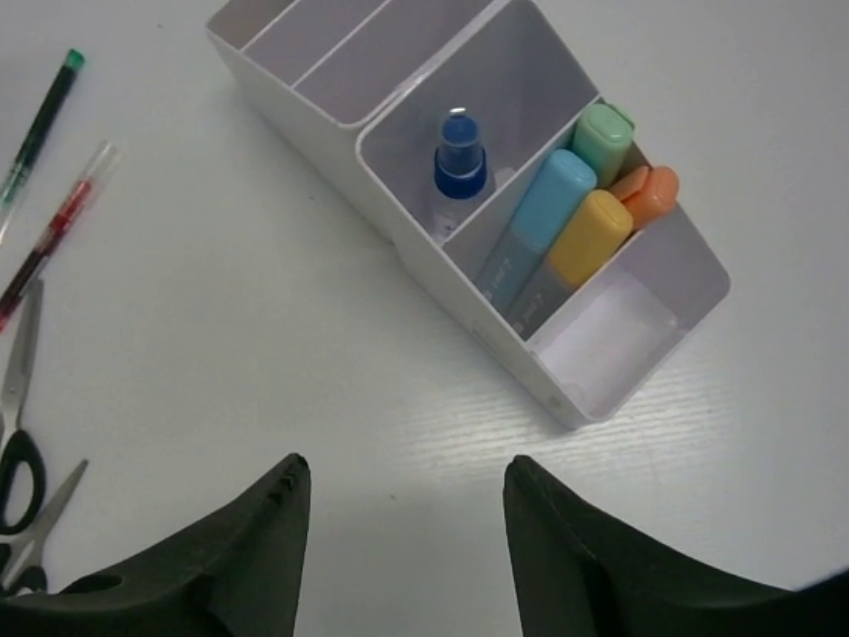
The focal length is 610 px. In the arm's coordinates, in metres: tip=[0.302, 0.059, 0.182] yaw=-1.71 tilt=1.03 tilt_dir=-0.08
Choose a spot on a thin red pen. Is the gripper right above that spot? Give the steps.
Thin red pen: pixel (51, 236)
Going straight down, the gripper lands at: (447, 481)
Error right in the image ≈ -0.246 m
Error up in the image ≈ 0.152 m
Image right, in the arm's axes = (cos(yaw), sin(yaw)) = (cos(-1.71), sin(-1.71)) = (-0.139, -0.990)
Image up, in the arm's axes = (-sin(yaw), cos(yaw)) = (0.990, -0.139)
Move = error right × image right + error up × image up = -0.246 × (-0.139, -0.990) + 0.152 × (0.990, -0.139) = (0.185, 0.222) m
Target = tip + move = (0.302, 0.059) + (0.185, 0.222) = (0.487, 0.281) m
Distance to move = √(0.185² + 0.222²) = 0.289 m
Lined up (within 0.02 m)? 0.289 ≥ 0.02, so no
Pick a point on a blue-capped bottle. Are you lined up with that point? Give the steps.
Blue-capped bottle: pixel (457, 153)
Going straight down, the gripper lands at: (447, 481)
Error right in the image ≈ 0.012 m
Error up in the image ≈ 0.123 m
Image right, in the arm's axes = (cos(yaw), sin(yaw)) = (cos(-1.71), sin(-1.71)) = (-0.139, -0.990)
Image up, in the arm's axes = (-sin(yaw), cos(yaw)) = (0.990, -0.139)
Move = error right × image right + error up × image up = 0.012 × (-0.139, -0.990) + 0.123 × (0.990, -0.139) = (0.120, -0.029) m
Target = tip + move = (0.302, 0.059) + (0.120, -0.029) = (0.422, 0.030) m
Distance to move = √(0.120² + (-0.029)²) = 0.123 m
Lined up (within 0.02 m)? 0.123 ≥ 0.02, so no
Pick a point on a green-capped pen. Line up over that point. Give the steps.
Green-capped pen: pixel (36, 145)
Going straight down, the gripper lands at: (447, 481)
Error right in the image ≈ -0.263 m
Error up in the image ≈ 0.217 m
Image right, in the arm's axes = (cos(yaw), sin(yaw)) = (cos(-1.71), sin(-1.71)) = (-0.139, -0.990)
Image up, in the arm's axes = (-sin(yaw), cos(yaw)) = (0.990, -0.139)
Move = error right × image right + error up × image up = -0.263 × (-0.139, -0.990) + 0.217 × (0.990, -0.139) = (0.251, 0.230) m
Target = tip + move = (0.302, 0.059) + (0.251, 0.230) = (0.553, 0.289) m
Distance to move = √(0.251² + 0.230²) = 0.340 m
Lined up already (within 0.02 m)? 0.340 ≥ 0.02, so no
